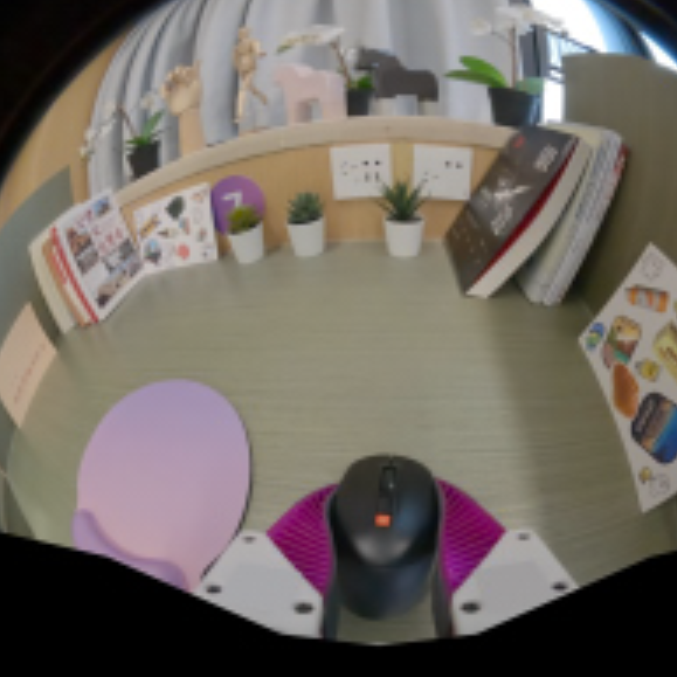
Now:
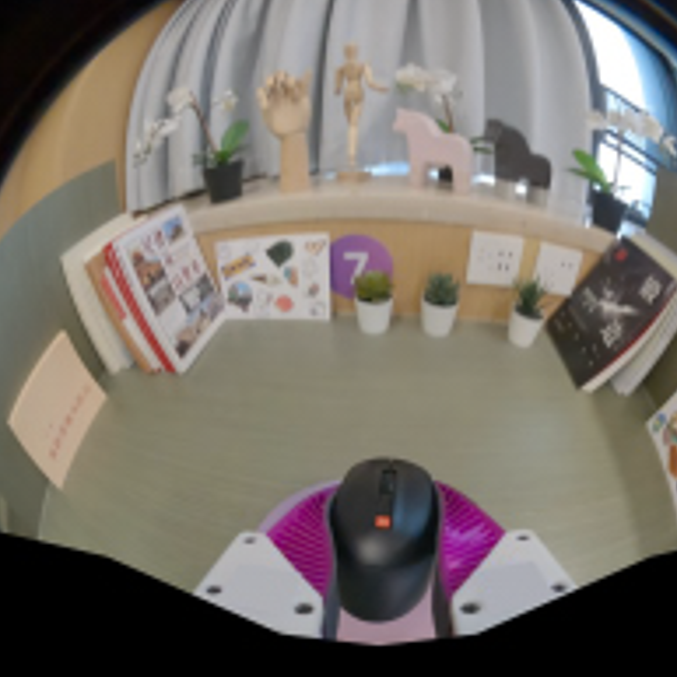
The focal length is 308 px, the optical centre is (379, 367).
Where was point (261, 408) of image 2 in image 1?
[136, 335]
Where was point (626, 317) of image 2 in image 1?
[517, 197]
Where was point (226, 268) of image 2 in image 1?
[141, 230]
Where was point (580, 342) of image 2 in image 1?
[471, 242]
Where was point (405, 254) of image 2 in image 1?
[272, 184]
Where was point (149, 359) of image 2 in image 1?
[82, 314]
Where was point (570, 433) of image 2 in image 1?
[430, 339]
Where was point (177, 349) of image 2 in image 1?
[97, 300]
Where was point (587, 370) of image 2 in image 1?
[474, 269]
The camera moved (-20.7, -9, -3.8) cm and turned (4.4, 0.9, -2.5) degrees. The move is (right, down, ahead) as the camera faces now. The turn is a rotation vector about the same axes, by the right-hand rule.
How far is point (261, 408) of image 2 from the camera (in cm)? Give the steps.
Match in image 1: (136, 335)
Lens distortion: too large to triangulate
Estimated depth ≈ 37.8 cm
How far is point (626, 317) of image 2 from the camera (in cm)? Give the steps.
Match in image 1: (517, 197)
Lens distortion: too large to triangulate
Estimated depth ≈ 34.2 cm
